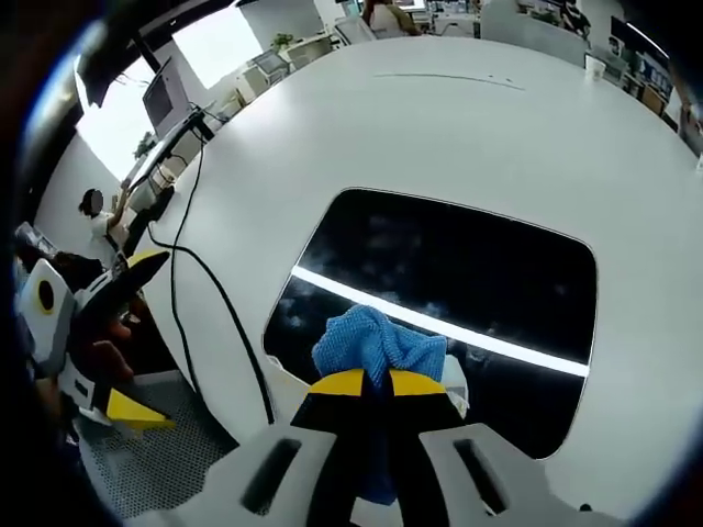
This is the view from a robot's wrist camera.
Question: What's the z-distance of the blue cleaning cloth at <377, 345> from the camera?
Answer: 11.2 cm

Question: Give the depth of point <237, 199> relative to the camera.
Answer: 26.2 cm

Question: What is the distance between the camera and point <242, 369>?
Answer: 15.6 cm

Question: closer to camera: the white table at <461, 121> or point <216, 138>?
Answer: the white table at <461, 121>

